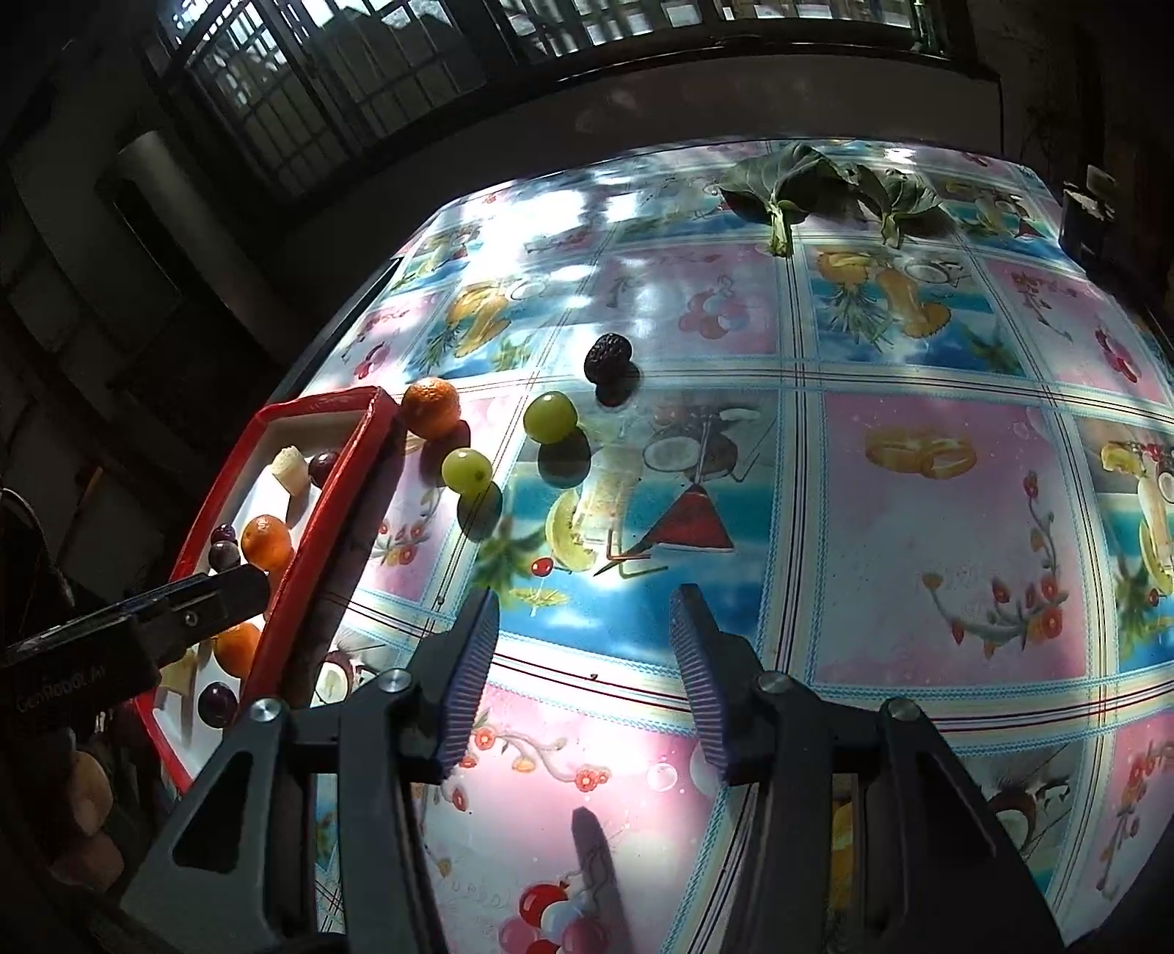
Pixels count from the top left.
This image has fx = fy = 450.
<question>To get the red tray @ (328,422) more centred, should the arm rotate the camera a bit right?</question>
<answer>No.</answer>
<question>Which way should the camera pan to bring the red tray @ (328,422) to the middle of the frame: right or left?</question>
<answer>Left.</answer>
